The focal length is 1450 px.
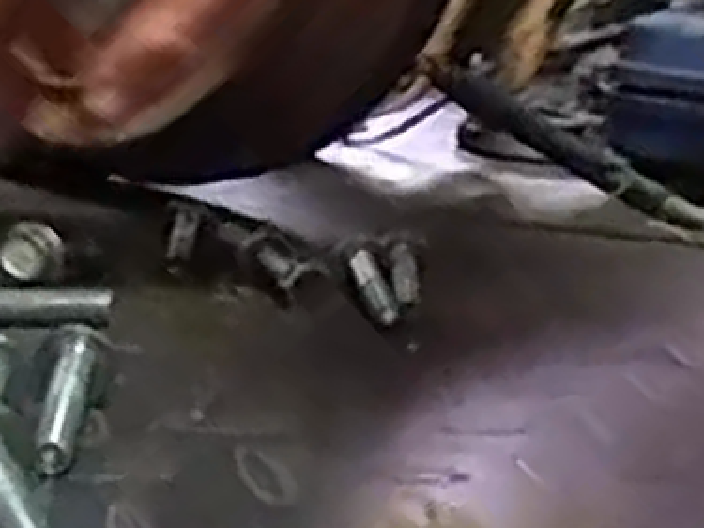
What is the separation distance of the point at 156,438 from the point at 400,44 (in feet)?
0.757

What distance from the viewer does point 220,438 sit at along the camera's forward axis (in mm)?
275

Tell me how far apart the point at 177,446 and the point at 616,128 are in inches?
20.79

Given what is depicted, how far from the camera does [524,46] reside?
2.350 feet

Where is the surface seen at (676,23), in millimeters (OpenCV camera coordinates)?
(161, -119, 741)

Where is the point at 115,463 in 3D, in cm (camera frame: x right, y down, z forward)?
(-4.2, 3.6, 25.6)

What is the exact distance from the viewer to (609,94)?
2.442ft

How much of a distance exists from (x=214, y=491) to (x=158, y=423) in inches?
1.40

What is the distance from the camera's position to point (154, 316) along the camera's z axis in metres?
0.370

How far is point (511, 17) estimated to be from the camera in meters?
0.707

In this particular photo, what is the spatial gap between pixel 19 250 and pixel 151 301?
3.8 centimetres

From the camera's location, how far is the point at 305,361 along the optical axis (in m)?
0.342

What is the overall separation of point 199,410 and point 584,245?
274 millimetres

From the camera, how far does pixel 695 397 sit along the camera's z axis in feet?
1.143

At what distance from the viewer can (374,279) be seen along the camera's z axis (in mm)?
394

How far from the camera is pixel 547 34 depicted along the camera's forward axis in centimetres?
71.8

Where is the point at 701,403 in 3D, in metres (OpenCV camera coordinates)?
(0.081, 0.033, 0.344)
